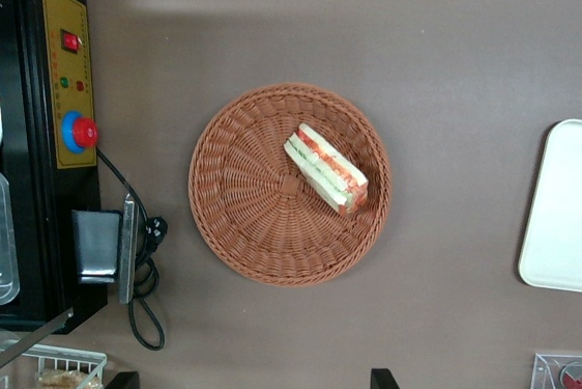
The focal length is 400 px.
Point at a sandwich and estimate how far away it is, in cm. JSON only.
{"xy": [327, 168], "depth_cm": 52.8}
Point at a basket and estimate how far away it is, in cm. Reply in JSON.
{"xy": [248, 221], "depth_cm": 62.3}
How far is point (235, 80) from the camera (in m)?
0.605
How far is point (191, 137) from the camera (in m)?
0.620
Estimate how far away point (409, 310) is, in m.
0.661
